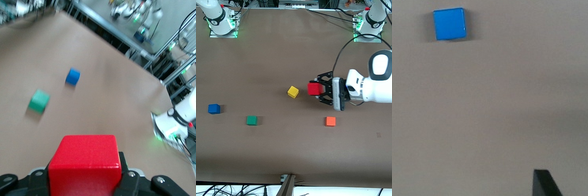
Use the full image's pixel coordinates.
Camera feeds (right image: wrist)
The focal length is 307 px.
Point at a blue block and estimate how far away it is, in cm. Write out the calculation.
Position in the image: (449, 24)
Opposite edges: (448, 8), (452, 39)
Span in pixels = √((452 − 448)² + (39 − 8)²) = 31 px
True span ≈ 5.0 cm
Distance from the camera = focal length × true span ÷ span in pixels = 307 × 5.0 ÷ 31 = 49.5 cm
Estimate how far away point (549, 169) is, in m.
0.604
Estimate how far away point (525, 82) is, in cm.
57.4
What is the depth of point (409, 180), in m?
0.611
